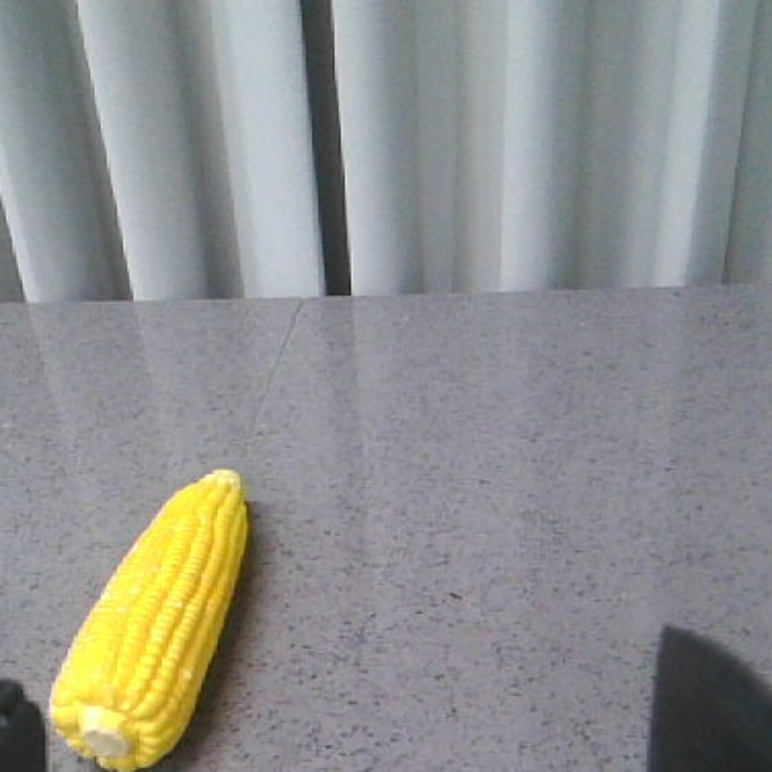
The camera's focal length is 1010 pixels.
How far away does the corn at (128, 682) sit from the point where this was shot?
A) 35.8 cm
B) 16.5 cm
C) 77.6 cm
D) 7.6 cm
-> A
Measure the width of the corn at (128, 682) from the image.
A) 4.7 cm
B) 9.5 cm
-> A
